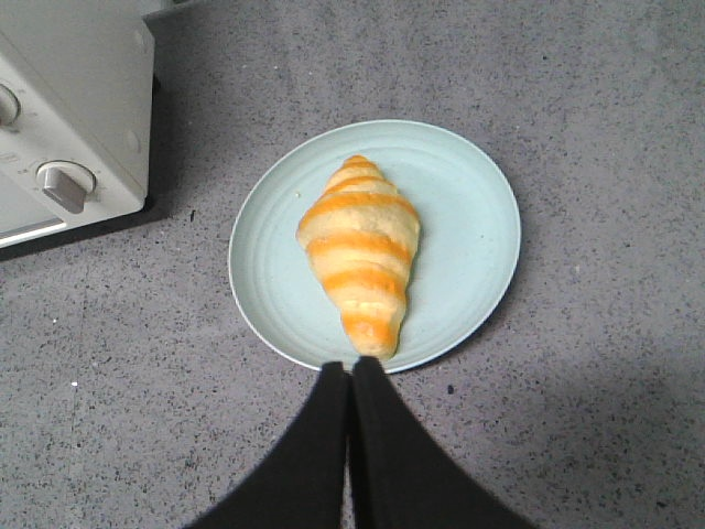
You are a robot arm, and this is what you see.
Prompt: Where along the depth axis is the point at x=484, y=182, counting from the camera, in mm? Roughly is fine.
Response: About 377 millimetres.

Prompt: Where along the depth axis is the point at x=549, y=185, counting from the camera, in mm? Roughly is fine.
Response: About 382 millimetres.

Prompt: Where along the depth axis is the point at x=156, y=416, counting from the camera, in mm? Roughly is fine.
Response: About 359 millimetres.

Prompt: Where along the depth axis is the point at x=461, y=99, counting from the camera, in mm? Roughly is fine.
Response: About 442 millimetres.

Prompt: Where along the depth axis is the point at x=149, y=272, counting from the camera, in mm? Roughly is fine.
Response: About 422 millimetres.

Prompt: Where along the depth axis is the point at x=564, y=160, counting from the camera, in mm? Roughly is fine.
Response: About 390 millimetres.

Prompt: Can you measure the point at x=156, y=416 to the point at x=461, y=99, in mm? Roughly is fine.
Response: About 329 millimetres.

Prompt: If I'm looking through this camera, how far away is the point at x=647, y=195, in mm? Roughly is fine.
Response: About 362 millimetres.

